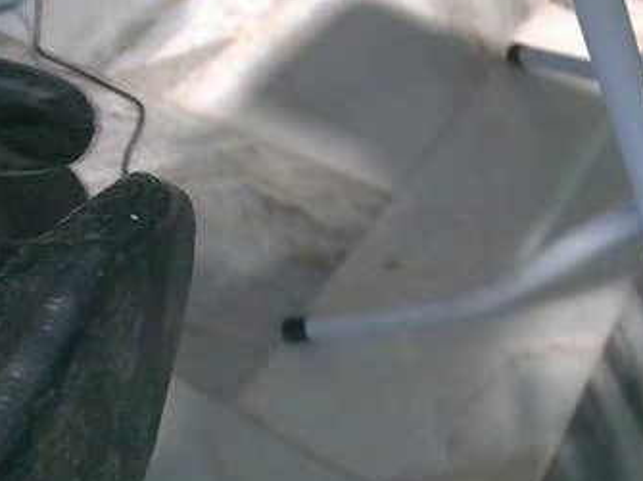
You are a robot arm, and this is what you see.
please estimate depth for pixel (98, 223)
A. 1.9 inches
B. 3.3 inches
B
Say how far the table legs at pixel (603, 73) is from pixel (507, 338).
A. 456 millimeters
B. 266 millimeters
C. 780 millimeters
A
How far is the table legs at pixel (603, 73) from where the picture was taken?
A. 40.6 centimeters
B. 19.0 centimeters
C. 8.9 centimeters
A
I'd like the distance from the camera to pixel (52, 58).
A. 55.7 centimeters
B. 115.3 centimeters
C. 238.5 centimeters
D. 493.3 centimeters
B
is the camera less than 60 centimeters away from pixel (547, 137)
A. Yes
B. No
B
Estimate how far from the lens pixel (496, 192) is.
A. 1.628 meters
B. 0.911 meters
B
